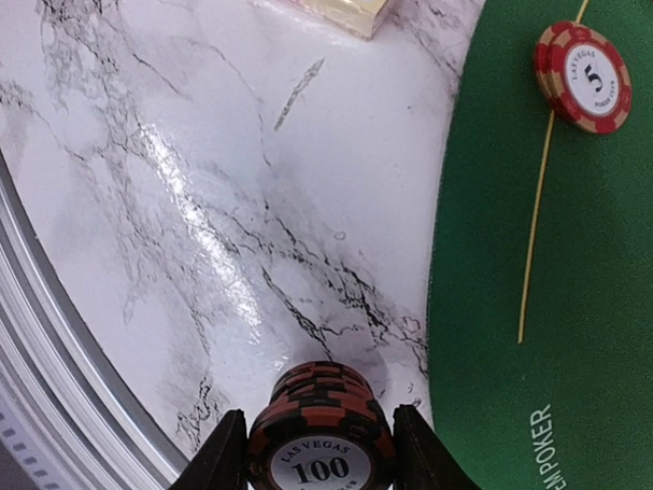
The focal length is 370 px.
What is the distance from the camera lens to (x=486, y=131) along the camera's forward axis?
0.11 m

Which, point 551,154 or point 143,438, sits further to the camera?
point 143,438

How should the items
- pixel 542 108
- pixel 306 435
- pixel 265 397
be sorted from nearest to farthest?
1. pixel 306 435
2. pixel 542 108
3. pixel 265 397

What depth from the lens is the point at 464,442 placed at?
135 millimetres

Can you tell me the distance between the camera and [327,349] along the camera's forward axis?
12.9 centimetres

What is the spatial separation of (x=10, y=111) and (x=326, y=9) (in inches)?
5.57

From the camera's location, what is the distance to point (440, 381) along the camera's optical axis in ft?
0.42

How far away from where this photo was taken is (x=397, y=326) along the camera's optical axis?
0.419ft

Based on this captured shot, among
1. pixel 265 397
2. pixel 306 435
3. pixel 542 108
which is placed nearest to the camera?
pixel 306 435

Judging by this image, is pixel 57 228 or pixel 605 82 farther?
pixel 57 228

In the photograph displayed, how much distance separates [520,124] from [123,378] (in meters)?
0.18

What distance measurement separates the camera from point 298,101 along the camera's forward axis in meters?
0.12

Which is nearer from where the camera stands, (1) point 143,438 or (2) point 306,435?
(2) point 306,435

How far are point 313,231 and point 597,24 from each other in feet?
0.47

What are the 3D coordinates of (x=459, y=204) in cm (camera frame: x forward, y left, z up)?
(11.8, -4.5, 1.4)

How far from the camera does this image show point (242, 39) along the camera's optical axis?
0.11 meters

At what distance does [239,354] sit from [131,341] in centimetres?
4.5

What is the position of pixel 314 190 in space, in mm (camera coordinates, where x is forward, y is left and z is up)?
(120, 4, 18)

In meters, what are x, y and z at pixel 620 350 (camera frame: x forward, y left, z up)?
(0.128, -0.134, -0.048)

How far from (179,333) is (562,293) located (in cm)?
14.7

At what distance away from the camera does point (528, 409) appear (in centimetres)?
13.2

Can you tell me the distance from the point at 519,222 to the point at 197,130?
11.6 centimetres

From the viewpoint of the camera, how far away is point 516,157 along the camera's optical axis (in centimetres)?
11.5
